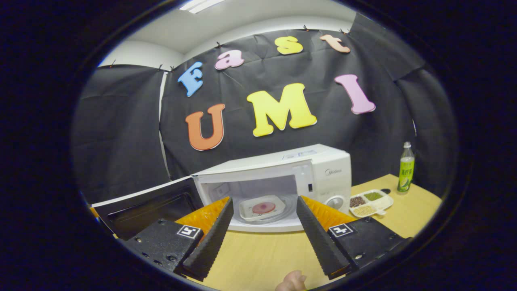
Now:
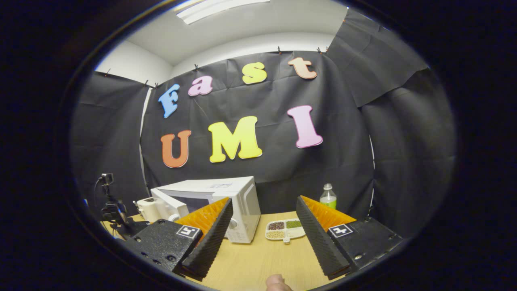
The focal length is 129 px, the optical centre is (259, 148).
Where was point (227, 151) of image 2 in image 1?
[274, 121]
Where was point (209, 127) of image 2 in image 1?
[248, 98]
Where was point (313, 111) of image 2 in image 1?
[359, 80]
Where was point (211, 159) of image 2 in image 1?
[255, 132]
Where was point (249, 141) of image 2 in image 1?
[300, 108]
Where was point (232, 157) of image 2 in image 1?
[281, 127]
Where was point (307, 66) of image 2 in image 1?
[339, 42]
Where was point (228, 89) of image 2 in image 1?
[263, 59]
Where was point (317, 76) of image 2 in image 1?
[351, 51]
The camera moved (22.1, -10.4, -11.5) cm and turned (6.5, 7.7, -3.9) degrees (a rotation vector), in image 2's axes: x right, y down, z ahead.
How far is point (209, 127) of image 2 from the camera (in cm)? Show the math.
Same point in image 1: (248, 98)
Lens distortion: too large to triangulate
Depth by eye: about 89.0 cm
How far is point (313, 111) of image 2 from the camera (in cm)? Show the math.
Same point in image 1: (359, 80)
Lens distortion: too large to triangulate
Depth by eye: about 77.0 cm
